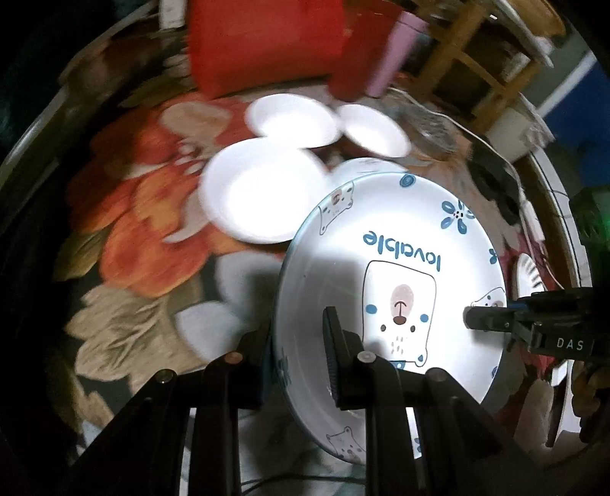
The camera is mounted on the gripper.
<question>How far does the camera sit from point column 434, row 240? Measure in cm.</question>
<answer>15.5</answer>
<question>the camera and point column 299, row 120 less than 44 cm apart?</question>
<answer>Yes</answer>
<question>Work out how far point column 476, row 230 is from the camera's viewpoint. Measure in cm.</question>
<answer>14.3</answer>
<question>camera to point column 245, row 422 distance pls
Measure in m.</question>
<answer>0.165</answer>
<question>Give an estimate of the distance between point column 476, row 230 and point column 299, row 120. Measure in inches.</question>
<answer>9.7</answer>
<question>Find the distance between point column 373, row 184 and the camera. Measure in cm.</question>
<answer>13.5</answer>
